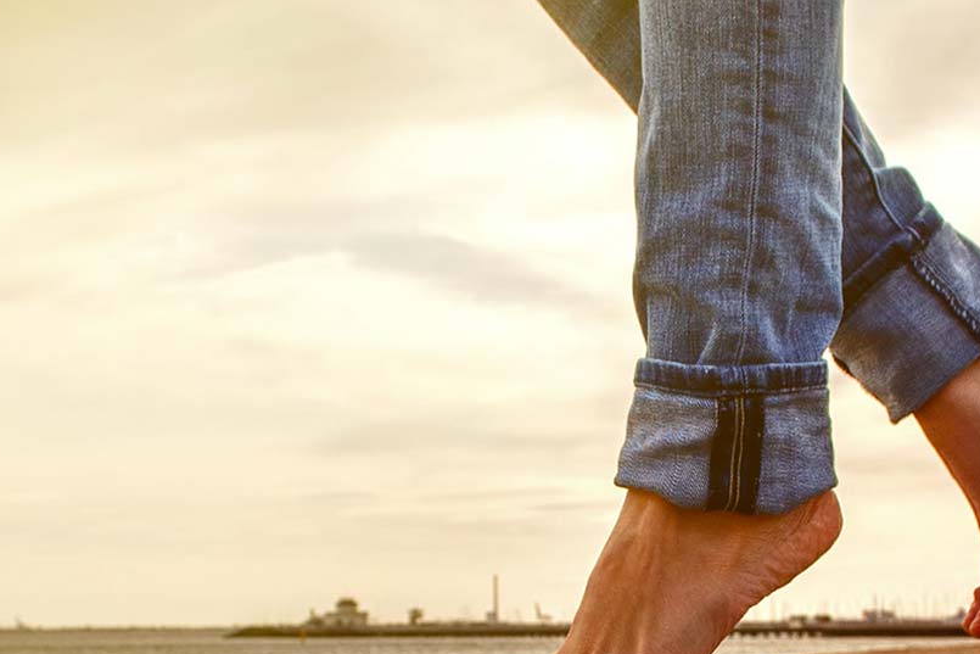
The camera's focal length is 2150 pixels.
Based on the photo, the length of the rolled jean cuff at (729, 436) is estimated at 0.4 feet.
The rolled jean cuff at (729, 436) is at a depth of 4.2 feet.
